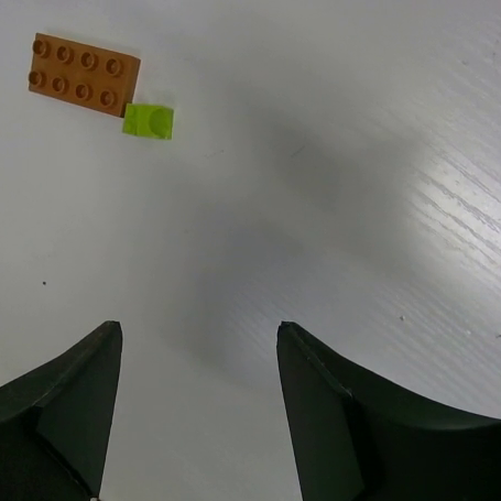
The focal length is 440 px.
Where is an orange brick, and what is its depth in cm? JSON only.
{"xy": [84, 74], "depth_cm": 23.3}
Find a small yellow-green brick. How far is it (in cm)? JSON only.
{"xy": [146, 120], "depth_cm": 22.2}
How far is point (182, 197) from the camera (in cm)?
23.6
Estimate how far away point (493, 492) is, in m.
0.045
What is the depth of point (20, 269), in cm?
28.8
